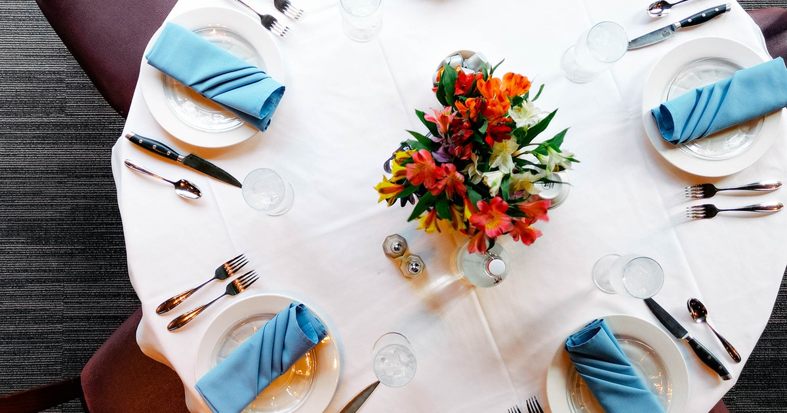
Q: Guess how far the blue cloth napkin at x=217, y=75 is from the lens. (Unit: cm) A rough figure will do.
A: 118 centimeters
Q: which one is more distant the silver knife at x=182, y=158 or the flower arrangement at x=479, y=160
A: The silver knife
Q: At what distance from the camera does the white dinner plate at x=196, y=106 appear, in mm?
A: 1221 millimeters
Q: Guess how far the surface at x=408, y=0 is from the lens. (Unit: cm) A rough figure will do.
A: 124 centimeters
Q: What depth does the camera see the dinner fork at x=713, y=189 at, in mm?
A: 1211 millimeters
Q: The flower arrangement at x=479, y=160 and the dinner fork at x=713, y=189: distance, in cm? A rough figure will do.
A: 58 centimeters
